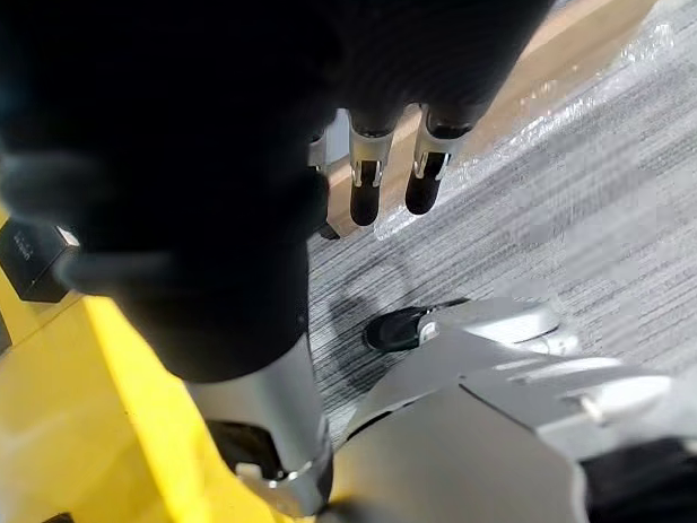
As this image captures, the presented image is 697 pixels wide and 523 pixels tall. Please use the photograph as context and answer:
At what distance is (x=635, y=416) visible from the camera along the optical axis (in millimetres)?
112

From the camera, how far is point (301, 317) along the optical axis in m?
0.081

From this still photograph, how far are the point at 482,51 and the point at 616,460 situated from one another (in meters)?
0.127

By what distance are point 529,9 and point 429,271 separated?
51.1 cm

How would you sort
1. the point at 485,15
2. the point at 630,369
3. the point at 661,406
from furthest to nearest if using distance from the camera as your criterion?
the point at 630,369 → the point at 661,406 → the point at 485,15

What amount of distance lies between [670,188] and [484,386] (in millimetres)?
612

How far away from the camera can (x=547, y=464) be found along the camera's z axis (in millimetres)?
112

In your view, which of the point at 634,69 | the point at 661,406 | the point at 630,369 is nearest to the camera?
the point at 661,406

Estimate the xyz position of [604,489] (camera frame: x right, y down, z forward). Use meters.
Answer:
(0.078, 0.070, 0.103)

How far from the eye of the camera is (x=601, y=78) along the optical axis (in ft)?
1.843

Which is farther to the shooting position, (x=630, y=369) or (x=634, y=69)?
(x=634, y=69)

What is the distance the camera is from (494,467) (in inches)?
4.58

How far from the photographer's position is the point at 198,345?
7.1cm

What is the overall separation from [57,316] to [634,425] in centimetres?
49.8

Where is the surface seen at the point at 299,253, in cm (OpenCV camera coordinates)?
(-1.0, -0.2, 7.1)

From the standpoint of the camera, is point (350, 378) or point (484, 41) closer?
point (484, 41)

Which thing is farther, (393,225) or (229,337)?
(393,225)

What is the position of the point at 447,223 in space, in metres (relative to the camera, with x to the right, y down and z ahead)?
(0.164, -0.063, 0.574)

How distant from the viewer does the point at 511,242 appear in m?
0.559

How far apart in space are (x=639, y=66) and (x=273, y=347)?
0.748 metres

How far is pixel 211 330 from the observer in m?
0.069

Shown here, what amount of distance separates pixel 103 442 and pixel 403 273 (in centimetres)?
44.5

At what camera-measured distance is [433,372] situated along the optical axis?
7.03 inches
